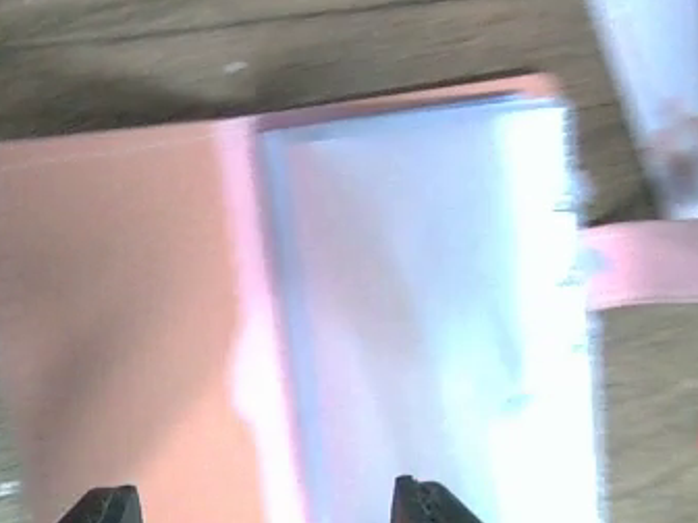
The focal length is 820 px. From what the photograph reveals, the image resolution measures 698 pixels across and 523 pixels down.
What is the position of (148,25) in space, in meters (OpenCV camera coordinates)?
(-0.043, -0.050, 0.169)

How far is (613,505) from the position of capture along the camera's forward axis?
23.0 cm

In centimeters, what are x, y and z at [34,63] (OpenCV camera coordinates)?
(-6.5, -4.1, 16.0)

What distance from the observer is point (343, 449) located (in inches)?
7.10

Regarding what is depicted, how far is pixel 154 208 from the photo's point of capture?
15.8cm

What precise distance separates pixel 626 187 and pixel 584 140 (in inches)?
0.72

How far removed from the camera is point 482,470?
17.4cm

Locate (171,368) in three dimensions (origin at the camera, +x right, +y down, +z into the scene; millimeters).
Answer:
(-36, 21, 161)

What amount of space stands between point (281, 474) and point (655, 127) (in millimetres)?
133

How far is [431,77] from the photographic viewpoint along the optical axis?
7.74 inches

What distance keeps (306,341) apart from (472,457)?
42mm

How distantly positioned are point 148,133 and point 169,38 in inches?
1.03

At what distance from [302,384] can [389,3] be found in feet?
0.297

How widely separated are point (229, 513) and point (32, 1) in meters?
0.115

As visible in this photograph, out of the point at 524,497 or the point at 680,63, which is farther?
the point at 680,63

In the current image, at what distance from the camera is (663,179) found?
226 millimetres

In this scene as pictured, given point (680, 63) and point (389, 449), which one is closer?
point (389, 449)

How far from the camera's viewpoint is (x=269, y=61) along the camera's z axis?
7.11 inches

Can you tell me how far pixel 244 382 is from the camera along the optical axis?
17.3 centimetres

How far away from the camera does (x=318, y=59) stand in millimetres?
185

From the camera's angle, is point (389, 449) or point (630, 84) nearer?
point (389, 449)
